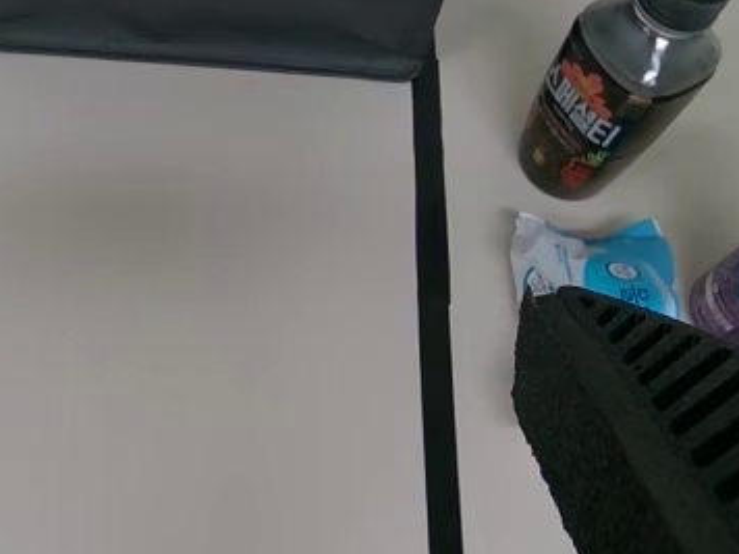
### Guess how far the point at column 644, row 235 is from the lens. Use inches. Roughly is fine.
19 inches

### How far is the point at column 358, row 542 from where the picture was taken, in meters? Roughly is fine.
0.42 meters

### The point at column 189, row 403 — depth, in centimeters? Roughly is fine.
43 centimeters

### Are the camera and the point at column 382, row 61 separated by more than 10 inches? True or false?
true

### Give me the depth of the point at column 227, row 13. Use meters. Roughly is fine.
0.48 meters

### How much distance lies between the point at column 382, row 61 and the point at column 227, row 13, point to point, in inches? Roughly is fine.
4 inches

